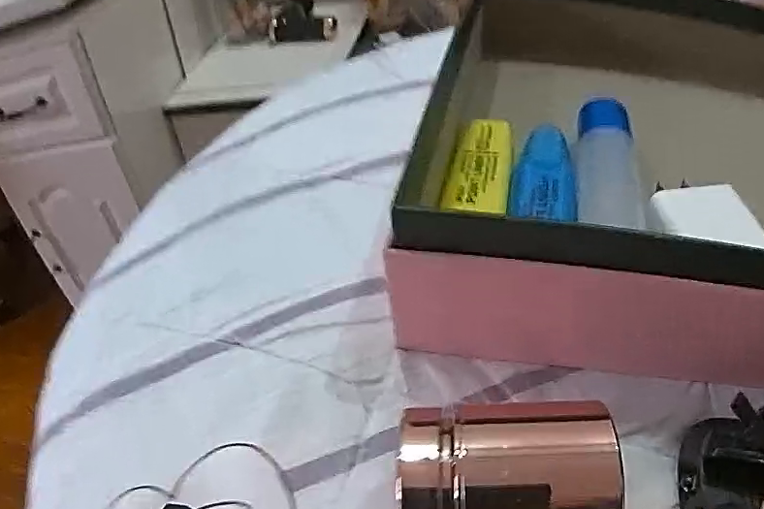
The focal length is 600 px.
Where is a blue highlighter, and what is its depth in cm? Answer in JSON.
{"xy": [544, 192], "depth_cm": 22.6}
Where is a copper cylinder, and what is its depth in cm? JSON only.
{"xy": [500, 490], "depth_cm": 13.0}
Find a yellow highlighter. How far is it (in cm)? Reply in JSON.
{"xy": [485, 153], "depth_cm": 24.5}
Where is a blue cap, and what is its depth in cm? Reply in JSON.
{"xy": [603, 113], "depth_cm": 24.6}
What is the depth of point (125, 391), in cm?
18.9
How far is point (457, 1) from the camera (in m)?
0.945
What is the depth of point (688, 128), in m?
0.286
